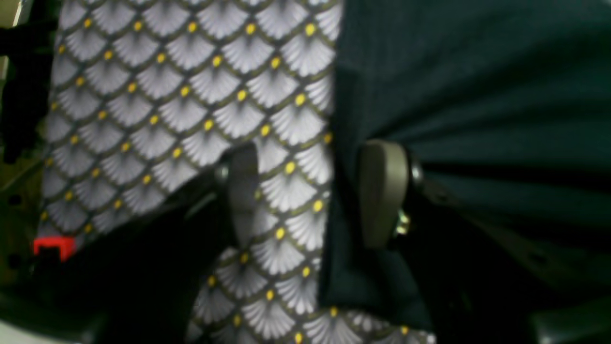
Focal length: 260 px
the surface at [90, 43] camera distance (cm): 17.5
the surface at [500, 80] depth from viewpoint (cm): 13.0
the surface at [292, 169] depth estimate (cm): 15.3
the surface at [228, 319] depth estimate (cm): 16.3
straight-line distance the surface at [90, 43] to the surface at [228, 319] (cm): 20.7
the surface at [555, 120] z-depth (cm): 12.5
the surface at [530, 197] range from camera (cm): 12.8
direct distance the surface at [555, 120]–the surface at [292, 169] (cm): 13.5
